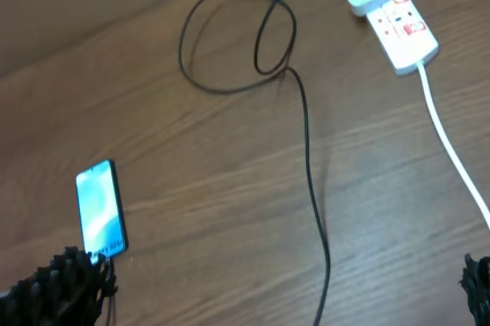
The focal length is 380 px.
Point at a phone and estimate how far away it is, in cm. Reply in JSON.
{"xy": [99, 195], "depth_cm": 60.5}
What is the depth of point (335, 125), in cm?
52.6
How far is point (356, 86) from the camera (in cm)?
53.5
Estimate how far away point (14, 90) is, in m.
0.767
